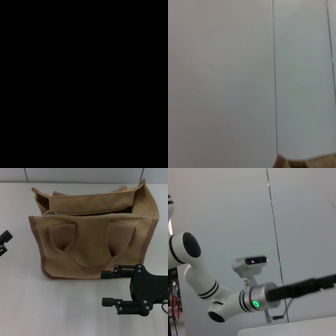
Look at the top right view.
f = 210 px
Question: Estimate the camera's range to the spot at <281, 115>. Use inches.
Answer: I'd say 28.3 in.

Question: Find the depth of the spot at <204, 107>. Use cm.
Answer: 52.3 cm, roughly.

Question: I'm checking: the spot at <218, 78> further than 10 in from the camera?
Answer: yes

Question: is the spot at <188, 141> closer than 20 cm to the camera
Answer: no

